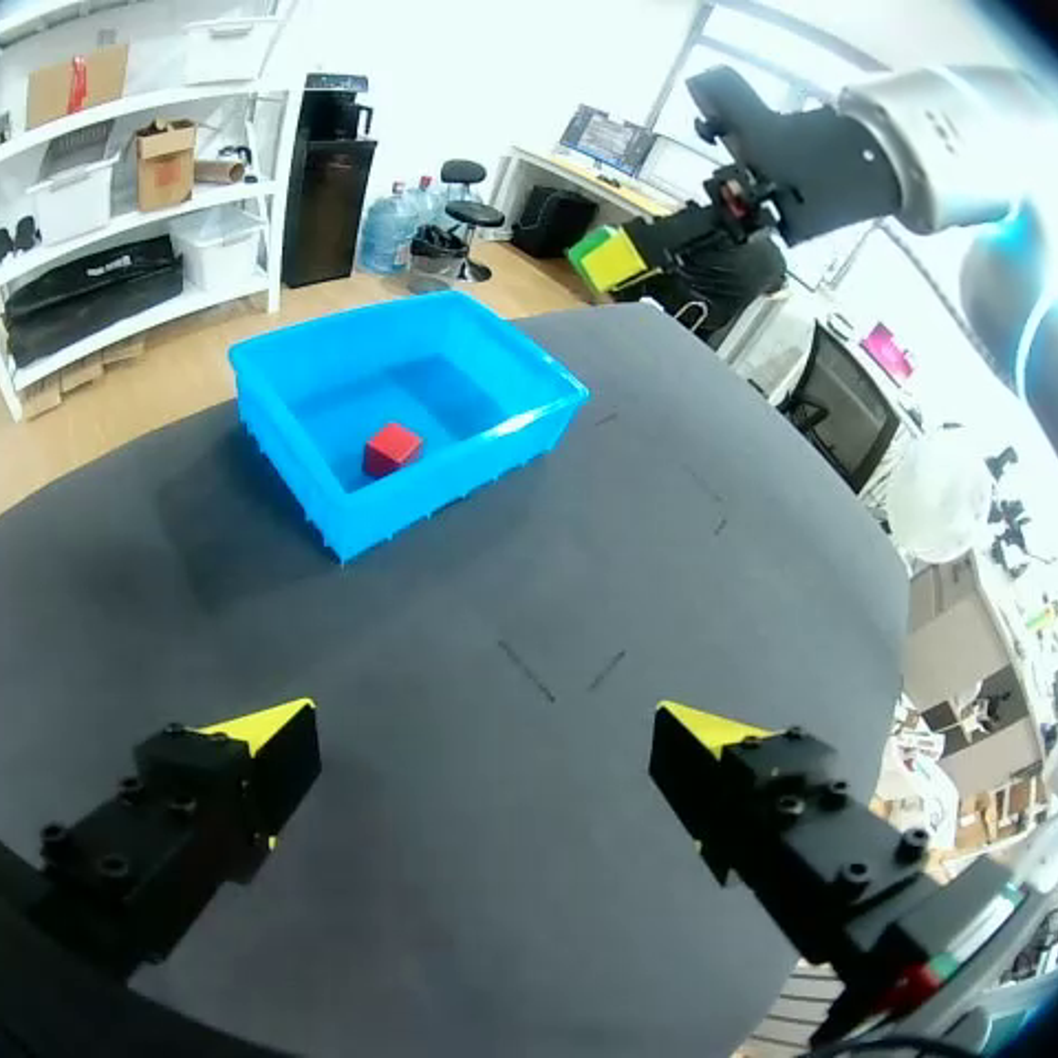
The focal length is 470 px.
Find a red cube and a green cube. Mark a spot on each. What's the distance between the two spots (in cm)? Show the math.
Red cube: at (393, 446), depth ≈ 31.1 cm
Green cube: at (583, 252), depth ≈ 21.8 cm
Difference in the image plane ≈ 15.1 cm
Depth difference = 31.1 - 21.8 = 9.3 cm
Distance = √(difference in the image plane² + depth difference²) = √(15.1² + 9.3²) = 17.7 cm
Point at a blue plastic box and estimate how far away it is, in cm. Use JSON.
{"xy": [419, 503], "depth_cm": 29.8}
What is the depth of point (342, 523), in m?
0.247
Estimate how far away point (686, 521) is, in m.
0.410
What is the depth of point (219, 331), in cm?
141.9
